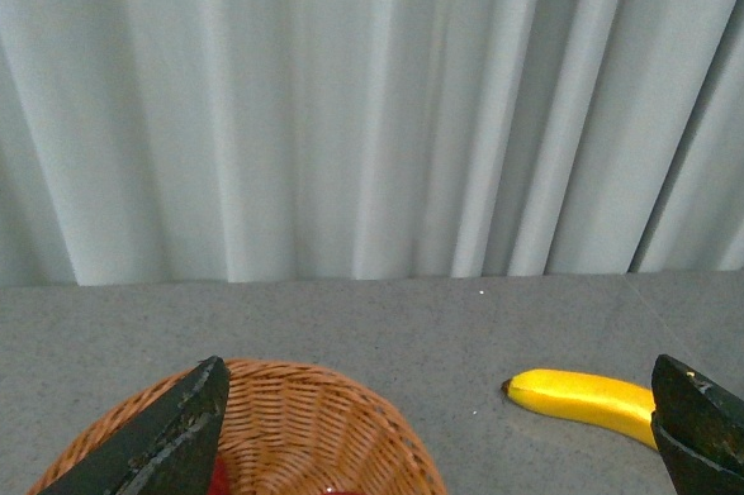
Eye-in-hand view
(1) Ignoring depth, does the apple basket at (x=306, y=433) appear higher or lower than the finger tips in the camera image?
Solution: lower
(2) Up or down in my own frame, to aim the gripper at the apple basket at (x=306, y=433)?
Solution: down
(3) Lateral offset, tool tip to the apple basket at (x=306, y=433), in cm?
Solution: 6.8 cm left
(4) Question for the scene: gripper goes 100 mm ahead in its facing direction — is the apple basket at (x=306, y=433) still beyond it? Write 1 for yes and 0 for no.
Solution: 1
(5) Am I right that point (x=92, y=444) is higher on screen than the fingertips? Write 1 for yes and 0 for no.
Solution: 0
